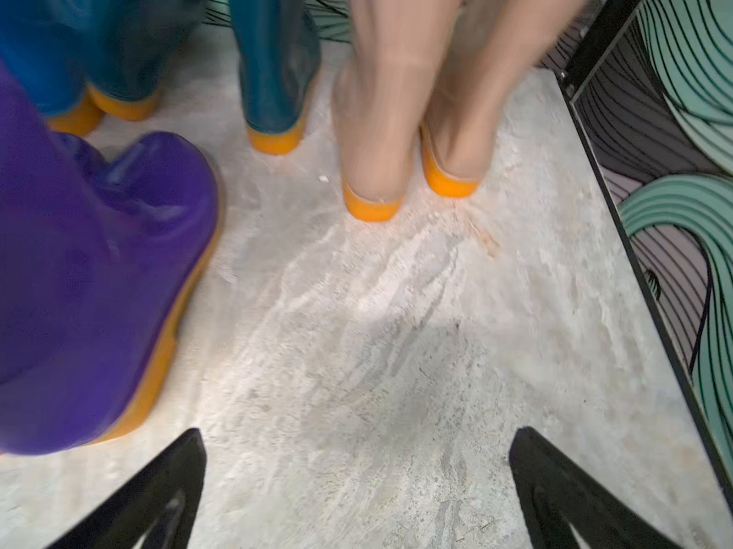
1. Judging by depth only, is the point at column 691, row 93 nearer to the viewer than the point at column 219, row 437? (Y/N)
N.
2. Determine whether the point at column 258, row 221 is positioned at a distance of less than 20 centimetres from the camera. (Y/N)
N.
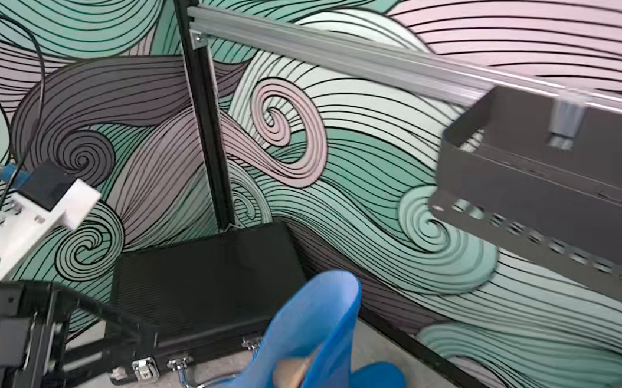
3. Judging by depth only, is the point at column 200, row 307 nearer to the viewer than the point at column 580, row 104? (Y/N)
N.
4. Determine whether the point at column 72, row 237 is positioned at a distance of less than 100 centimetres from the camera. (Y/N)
Y.
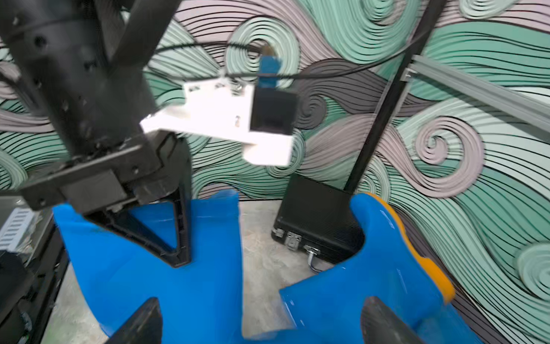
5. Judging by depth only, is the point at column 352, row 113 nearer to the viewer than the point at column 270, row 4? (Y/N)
N.
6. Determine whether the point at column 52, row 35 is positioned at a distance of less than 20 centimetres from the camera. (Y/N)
Y.
